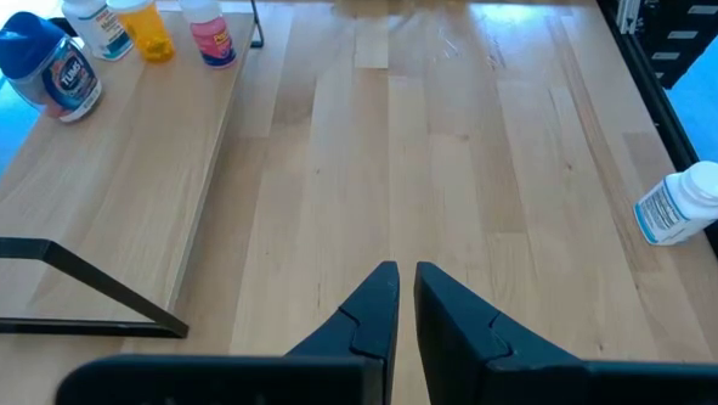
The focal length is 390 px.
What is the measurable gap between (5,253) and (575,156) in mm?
508

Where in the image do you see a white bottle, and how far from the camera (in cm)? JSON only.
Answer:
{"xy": [683, 203], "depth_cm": 34.0}

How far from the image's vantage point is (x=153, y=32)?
461 mm

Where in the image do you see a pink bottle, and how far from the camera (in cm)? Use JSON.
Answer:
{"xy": [207, 29], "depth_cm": 43.9}

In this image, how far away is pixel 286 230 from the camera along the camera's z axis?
41.7 centimetres

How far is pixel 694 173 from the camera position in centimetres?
33.2

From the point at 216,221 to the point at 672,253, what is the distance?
1.535 feet

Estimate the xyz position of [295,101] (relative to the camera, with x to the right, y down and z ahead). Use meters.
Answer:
(-0.082, -0.131, 0.521)

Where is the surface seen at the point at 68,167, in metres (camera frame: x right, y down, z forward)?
(-0.292, -0.035, 0.402)

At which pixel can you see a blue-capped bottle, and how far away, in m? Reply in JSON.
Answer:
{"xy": [46, 69], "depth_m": 0.379}

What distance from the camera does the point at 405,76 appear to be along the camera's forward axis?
54.7 centimetres

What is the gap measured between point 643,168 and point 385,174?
296mm

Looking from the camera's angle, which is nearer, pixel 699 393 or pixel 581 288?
pixel 699 393

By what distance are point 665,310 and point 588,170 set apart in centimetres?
16.6

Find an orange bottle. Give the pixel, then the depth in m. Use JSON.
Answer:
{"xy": [143, 24], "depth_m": 0.449}

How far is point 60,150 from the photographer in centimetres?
41.4

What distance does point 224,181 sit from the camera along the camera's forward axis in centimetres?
45.2

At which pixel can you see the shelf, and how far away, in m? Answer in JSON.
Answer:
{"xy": [101, 198], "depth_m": 0.383}

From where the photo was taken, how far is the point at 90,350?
13.86 inches

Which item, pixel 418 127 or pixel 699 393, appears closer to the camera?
pixel 699 393

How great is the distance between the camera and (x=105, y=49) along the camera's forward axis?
1.556 ft

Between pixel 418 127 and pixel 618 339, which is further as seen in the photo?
pixel 418 127
